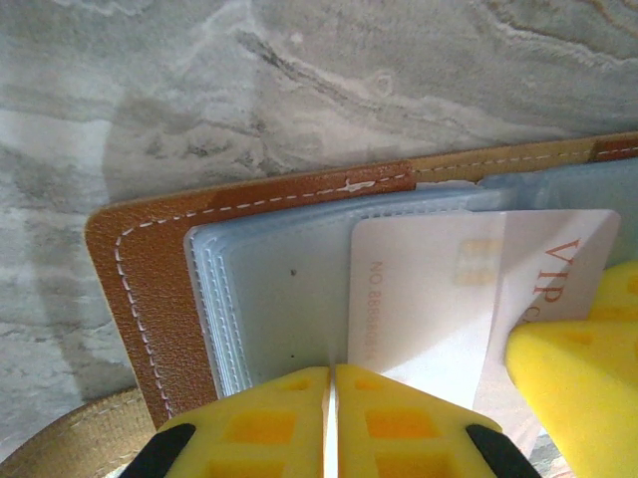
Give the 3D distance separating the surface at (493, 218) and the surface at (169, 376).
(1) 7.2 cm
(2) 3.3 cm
(1)
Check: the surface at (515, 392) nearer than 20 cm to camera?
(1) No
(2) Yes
(2)
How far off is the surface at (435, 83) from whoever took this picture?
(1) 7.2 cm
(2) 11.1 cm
(1)
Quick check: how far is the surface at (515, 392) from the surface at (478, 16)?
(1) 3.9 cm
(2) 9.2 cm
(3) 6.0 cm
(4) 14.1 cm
(2)
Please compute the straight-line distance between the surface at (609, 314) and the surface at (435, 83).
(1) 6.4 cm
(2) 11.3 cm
(1)
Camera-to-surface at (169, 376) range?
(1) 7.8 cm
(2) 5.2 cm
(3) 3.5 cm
(1)
